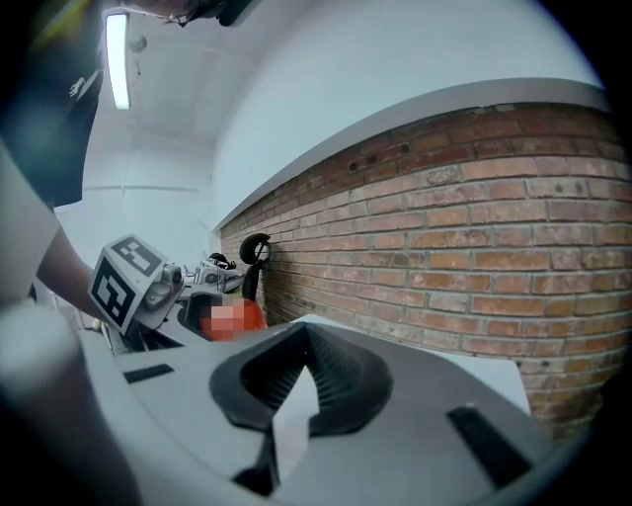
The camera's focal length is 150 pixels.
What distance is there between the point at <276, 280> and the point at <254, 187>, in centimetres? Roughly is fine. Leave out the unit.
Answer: 57
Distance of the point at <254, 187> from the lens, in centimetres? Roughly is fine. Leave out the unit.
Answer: 78
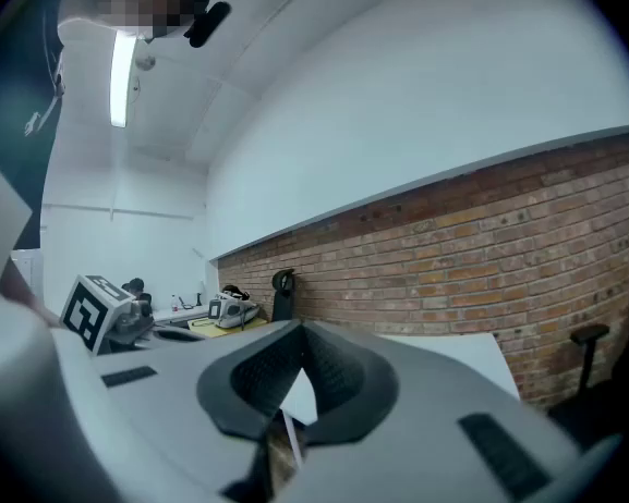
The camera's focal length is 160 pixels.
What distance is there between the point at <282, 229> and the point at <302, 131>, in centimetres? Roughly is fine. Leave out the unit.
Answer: 69
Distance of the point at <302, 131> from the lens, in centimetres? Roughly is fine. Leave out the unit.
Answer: 95
